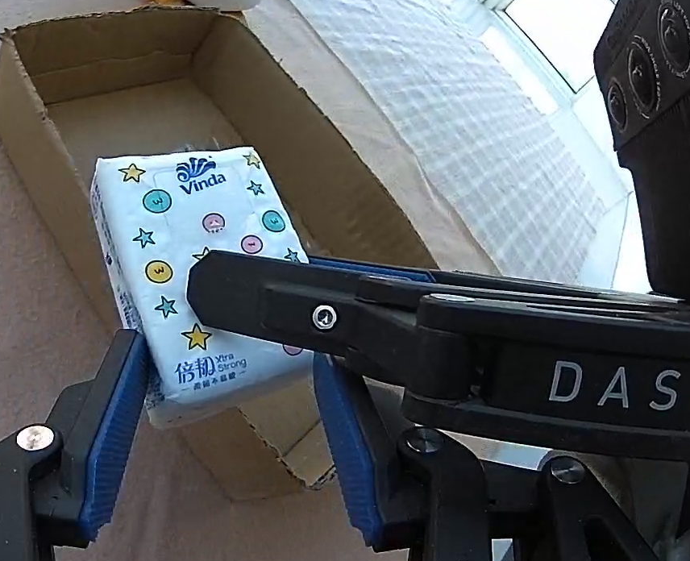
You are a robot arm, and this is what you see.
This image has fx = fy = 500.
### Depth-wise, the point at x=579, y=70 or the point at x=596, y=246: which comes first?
The point at x=596, y=246.

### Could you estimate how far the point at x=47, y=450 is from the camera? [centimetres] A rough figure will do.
Roughly 7cm.

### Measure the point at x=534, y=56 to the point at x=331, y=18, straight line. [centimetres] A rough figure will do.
Roughly 110cm.

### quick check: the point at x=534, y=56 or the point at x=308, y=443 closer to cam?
The point at x=308, y=443.

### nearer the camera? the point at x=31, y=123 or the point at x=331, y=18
The point at x=31, y=123.

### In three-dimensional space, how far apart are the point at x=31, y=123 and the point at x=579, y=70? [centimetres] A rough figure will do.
Roughly 160cm.

